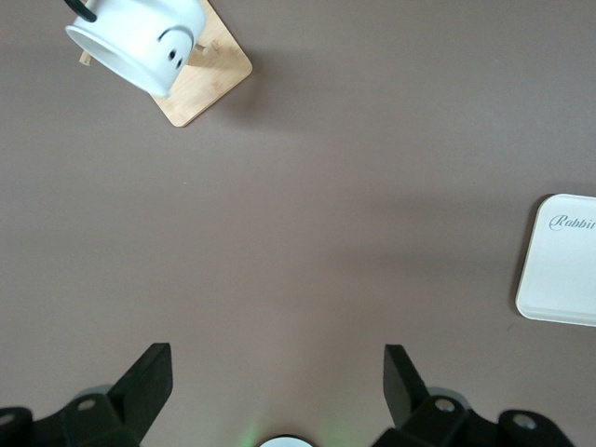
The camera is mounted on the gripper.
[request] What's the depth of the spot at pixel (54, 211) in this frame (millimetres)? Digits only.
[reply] 633
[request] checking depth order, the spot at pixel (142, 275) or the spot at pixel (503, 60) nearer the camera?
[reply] spot at pixel (503, 60)
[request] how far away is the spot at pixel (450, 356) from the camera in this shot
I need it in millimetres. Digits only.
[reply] 656
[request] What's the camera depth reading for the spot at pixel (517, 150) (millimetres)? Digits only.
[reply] 580
